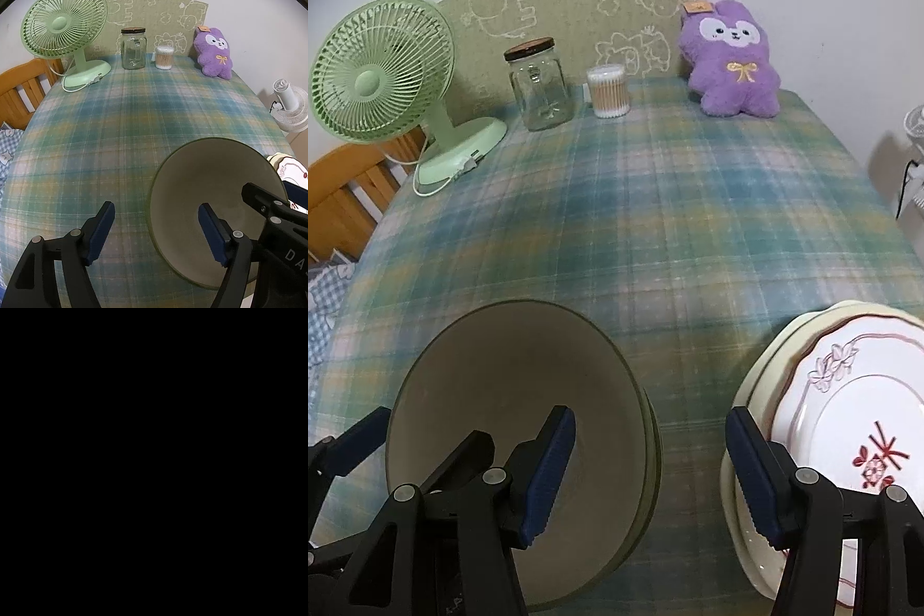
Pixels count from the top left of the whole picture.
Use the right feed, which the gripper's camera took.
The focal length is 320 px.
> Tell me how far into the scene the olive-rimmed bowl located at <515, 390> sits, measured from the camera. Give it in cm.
14.5 cm
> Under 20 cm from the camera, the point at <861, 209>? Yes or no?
no
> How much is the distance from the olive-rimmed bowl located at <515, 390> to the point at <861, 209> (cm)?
36.4 cm
